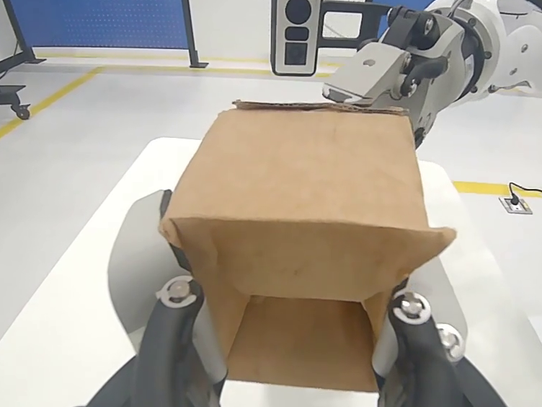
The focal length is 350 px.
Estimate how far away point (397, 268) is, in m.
0.094
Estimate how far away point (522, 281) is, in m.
1.281
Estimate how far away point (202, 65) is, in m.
2.964
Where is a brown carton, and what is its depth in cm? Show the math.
Location: (298, 219)
Opposite edges: (161, 231), (436, 255)
Size in pixels = √((436 − 161)² + (255 − 231)²) = 276 px
Actual size ≈ 7.3 cm
Depth = focal length × actual size ÷ size in pixels = 350 × 7.3 ÷ 276 = 9.3 cm
